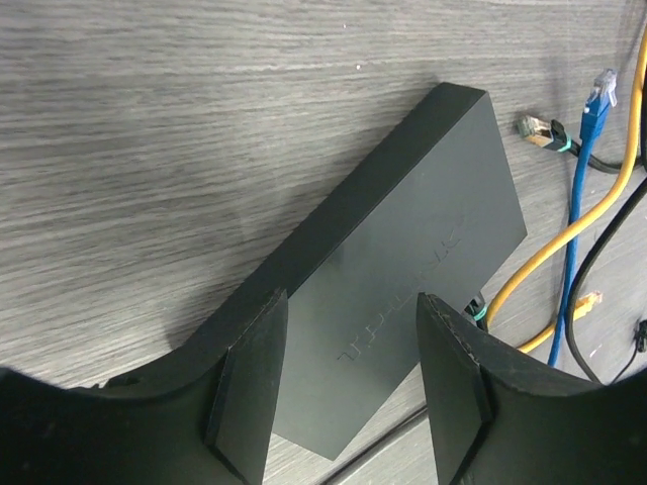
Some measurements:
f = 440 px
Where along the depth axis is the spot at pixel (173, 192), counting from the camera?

5.7 inches

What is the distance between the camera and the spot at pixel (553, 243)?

9.3 inches

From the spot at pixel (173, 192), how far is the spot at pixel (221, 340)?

2.6 inches

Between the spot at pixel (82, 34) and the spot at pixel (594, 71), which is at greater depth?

the spot at pixel (594, 71)

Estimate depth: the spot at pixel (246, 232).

6.6 inches

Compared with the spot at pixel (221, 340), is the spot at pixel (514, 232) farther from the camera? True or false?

true

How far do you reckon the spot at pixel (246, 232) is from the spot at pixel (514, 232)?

5.6 inches

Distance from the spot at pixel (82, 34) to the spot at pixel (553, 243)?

9.1 inches

